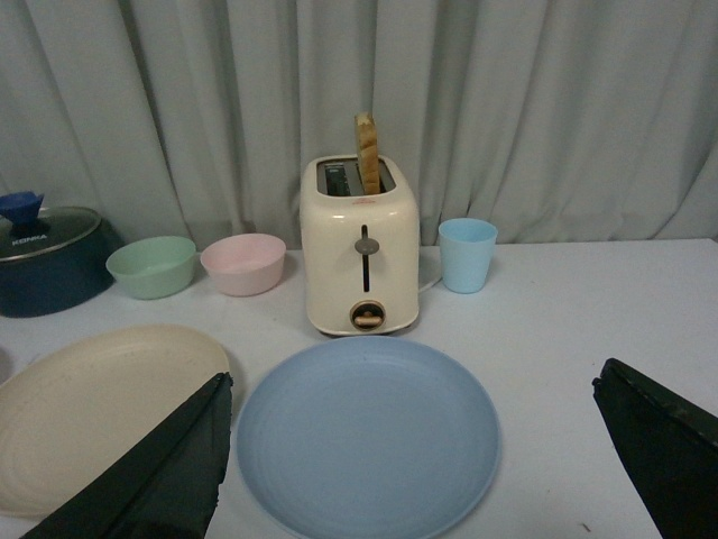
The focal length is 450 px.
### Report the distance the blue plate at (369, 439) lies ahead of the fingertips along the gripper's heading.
0.191 metres

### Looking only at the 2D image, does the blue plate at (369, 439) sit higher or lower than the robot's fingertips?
lower

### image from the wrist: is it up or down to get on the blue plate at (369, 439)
down

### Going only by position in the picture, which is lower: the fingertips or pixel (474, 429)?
pixel (474, 429)

